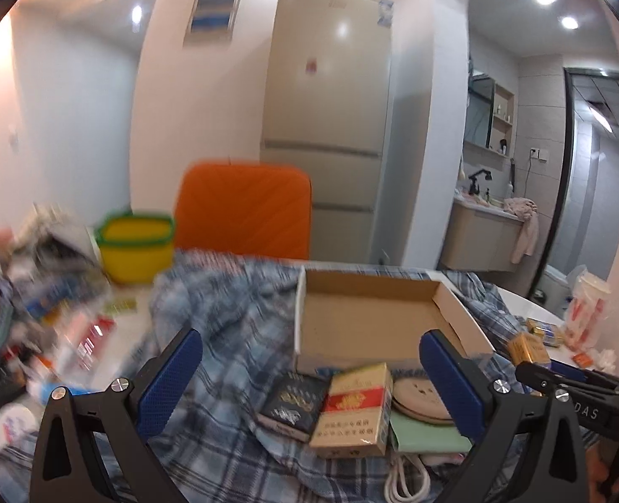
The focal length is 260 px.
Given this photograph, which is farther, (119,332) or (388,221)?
(388,221)

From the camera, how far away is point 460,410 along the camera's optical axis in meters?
0.064

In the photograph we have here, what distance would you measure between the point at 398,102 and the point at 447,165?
0.536 metres

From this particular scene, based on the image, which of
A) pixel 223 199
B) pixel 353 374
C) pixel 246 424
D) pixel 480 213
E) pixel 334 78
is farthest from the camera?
pixel 480 213

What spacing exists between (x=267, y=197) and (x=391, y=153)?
3.904ft

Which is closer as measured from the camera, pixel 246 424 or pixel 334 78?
pixel 246 424

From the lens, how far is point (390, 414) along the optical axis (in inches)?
7.13

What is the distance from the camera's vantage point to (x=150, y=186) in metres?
1.407

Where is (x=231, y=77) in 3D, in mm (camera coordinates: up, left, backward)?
(1030, 462, -1222)

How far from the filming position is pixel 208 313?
0.927 ft

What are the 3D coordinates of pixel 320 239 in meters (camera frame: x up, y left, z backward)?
(0.053, -0.048, -1.136)

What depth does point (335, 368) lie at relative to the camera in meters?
0.232

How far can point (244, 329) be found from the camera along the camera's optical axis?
0.938 ft

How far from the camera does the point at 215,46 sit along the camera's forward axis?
1.120m

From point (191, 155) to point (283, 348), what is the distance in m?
1.469

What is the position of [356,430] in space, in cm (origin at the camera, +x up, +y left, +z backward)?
(-13.3, -3.5, -15.5)

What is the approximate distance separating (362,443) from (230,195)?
0.562m

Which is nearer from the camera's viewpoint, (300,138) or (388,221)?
(300,138)

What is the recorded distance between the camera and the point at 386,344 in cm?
30.3

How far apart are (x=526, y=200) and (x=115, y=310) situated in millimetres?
2157

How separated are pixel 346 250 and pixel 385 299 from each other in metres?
0.774

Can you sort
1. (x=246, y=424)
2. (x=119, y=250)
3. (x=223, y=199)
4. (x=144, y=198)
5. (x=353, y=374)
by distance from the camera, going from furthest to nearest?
(x=144, y=198)
(x=223, y=199)
(x=119, y=250)
(x=353, y=374)
(x=246, y=424)

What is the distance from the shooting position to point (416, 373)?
0.780ft
